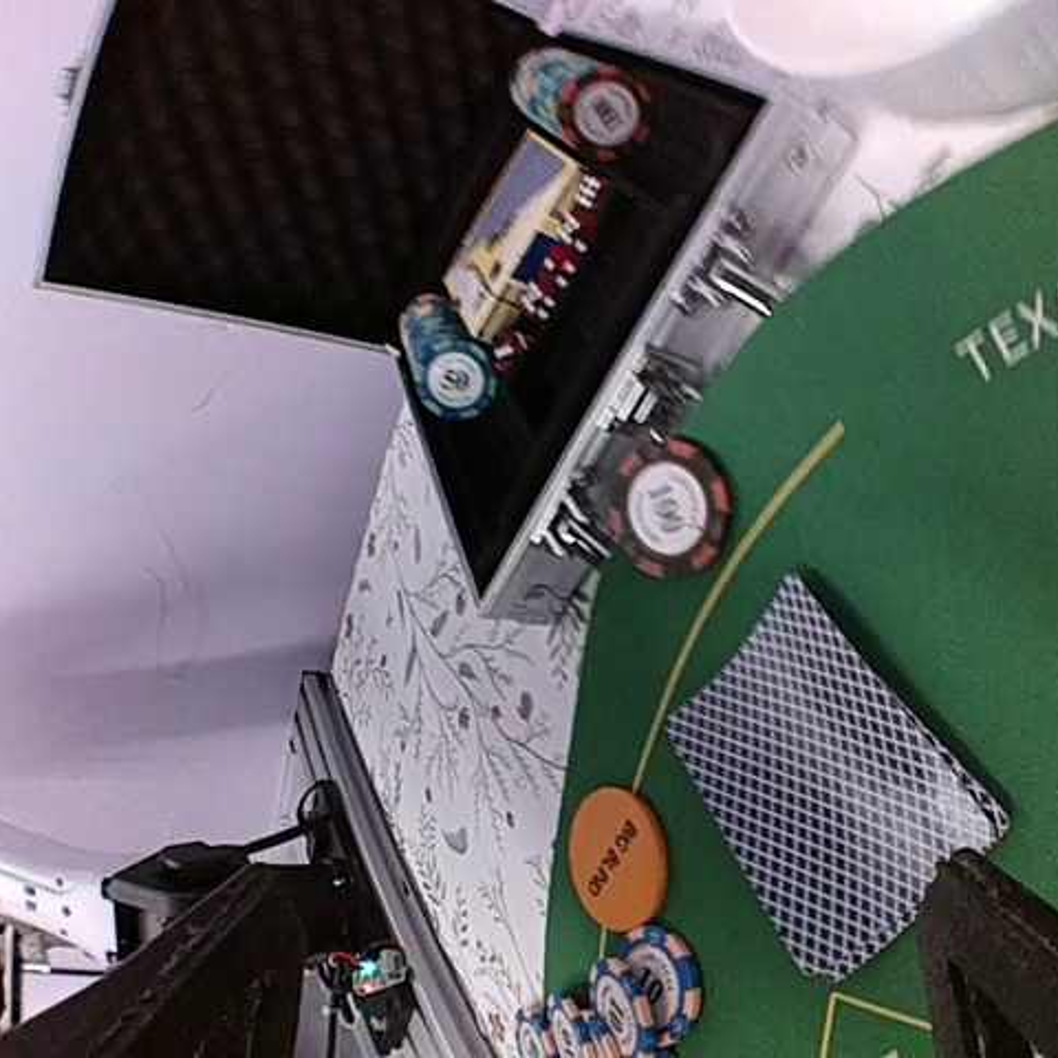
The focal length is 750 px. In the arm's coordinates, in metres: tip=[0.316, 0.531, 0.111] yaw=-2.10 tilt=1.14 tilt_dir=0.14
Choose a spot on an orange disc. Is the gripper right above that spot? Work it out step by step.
Orange disc: at (620, 860)
Where the gripper would land: (938, 843)
Error right in the image ≈ -0.113 m
Error up in the image ≈ -0.006 m
Image right, in the arm's axes = (cos(yaw), sin(yaw)) = (cos(-2.10), sin(-2.10)) = (-0.505, -0.863)
Image up, in the arm's axes = (-sin(yaw), cos(yaw)) = (0.863, -0.505)
Move = error right × image right + error up × image up = -0.113 × (-0.505, -0.863) + (-0.006) × (0.863, -0.505) = (0.052, 0.101) m
Target = tip + move = (0.316, 0.531) + (0.052, 0.101) = (0.368, 0.632) m
Distance to move = √(0.052² + 0.101²) = 0.114 m
Lined up (within 0.02 m)? 0.114 ≥ 0.02, so no
